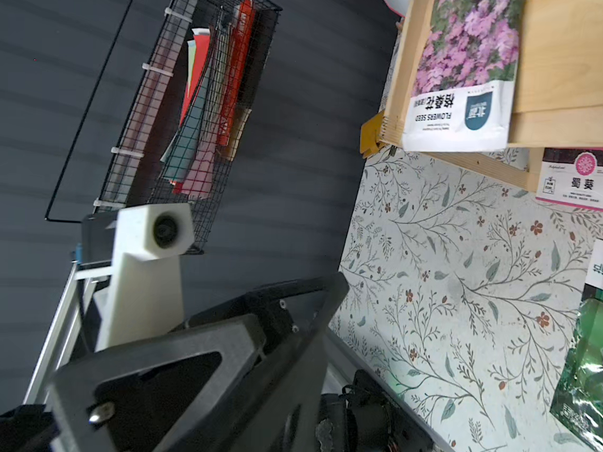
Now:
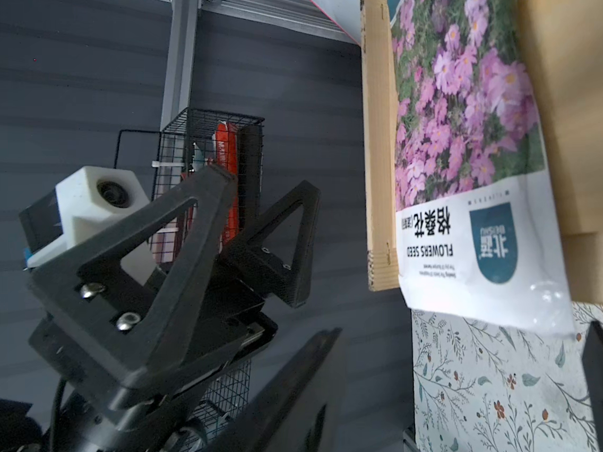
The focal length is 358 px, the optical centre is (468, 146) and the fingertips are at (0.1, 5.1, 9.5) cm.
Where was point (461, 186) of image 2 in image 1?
[465, 84]
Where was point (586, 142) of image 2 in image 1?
[533, 74]
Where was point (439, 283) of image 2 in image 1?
[436, 133]
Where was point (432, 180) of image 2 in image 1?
[446, 79]
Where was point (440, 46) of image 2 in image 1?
[474, 7]
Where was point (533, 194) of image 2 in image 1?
[505, 90]
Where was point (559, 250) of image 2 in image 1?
[508, 116]
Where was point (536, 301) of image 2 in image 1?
[491, 137]
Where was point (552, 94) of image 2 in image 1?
[527, 49]
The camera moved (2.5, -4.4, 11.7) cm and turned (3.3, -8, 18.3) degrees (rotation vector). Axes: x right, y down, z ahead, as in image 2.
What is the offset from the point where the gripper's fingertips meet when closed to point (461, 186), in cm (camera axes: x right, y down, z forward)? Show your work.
Same point in image 1: (465, 84)
Lens distortion: small, but non-square pixels can throw off triangulation
Depth by eye ~ 13.5 cm
Right of the camera = (x - centre x) * depth / focal length = (461 - 468) * 13.5 / 358 = -0.3 cm
Down from the camera = (y - centre y) * depth / focal length = (186 - 146) * 13.5 / 358 = 1.5 cm
Offset = (right, down, depth) - fingertips = (-0.3, 1.5, 13.5) - (0.1, 5.1, 9.5) = (-0.4, -3.6, 4.0) cm
Would closing now pinch that exact spot? no
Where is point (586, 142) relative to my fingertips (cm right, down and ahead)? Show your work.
Same point in image 1: (533, 74)
Lens distortion: small, but non-square pixels can throw off triangulation
Depth by eye ~ 10.1 cm
Right of the camera = (x - centre x) * depth / focal length = (586 - 468) * 10.1 / 358 = 3.3 cm
Down from the camera = (y - centre y) * depth / focal length = (142 - 146) * 10.1 / 358 = -0.1 cm
Offset = (right, down, depth) - fingertips = (3.3, -0.1, 10.1) - (0.1, 5.1, 9.5) = (3.2, -5.2, 0.6) cm
Would closing now pinch that exact spot? no
